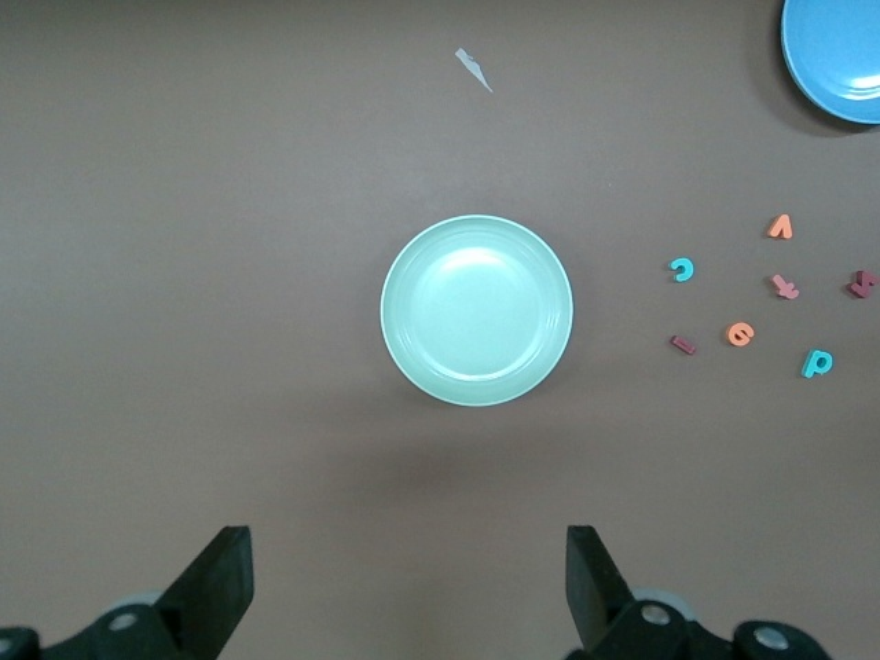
> Vertical offset of the green plate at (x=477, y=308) w.r.t. gripper axis, tool frame. Use m. Roughly is fine.
Up 0.06 m.
> Identify whether the green plate is left or right of the gripper in the image.
Right.
> How much reach is still needed along the approach axis to get level with the green plate in m? Roughly is fine.
About 0.41 m.
